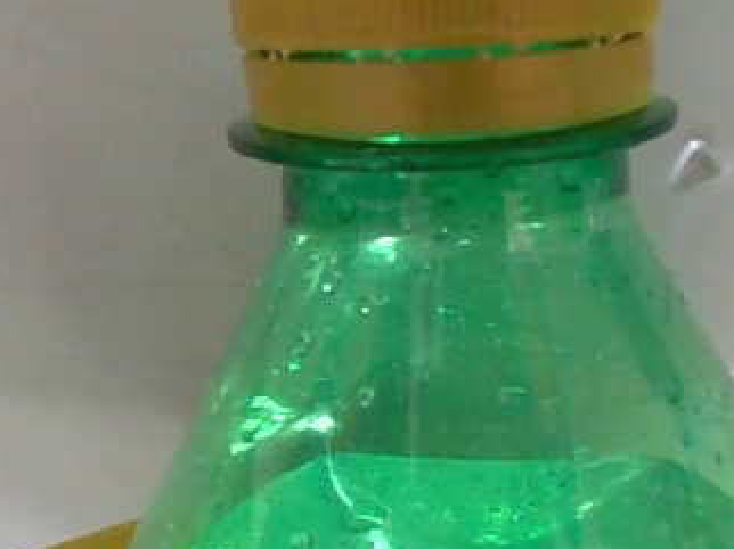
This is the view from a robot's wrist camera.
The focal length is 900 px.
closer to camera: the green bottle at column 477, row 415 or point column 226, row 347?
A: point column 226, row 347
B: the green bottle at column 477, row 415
B
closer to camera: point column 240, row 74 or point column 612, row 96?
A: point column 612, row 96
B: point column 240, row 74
A
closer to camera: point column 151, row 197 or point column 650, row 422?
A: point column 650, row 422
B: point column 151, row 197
A
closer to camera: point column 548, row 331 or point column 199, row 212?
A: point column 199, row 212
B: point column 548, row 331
B
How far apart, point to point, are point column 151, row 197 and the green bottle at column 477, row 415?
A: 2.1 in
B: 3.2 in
A
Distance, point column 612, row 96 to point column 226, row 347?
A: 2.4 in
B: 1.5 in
A
